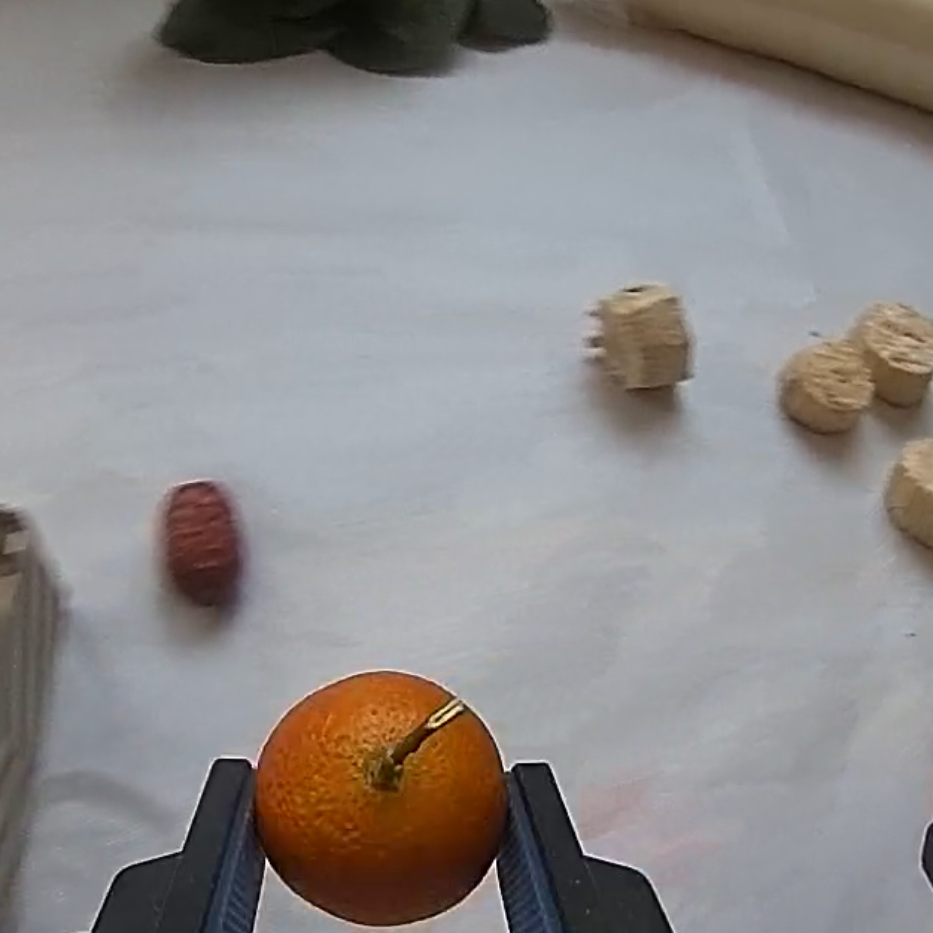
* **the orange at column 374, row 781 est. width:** 0.030m.
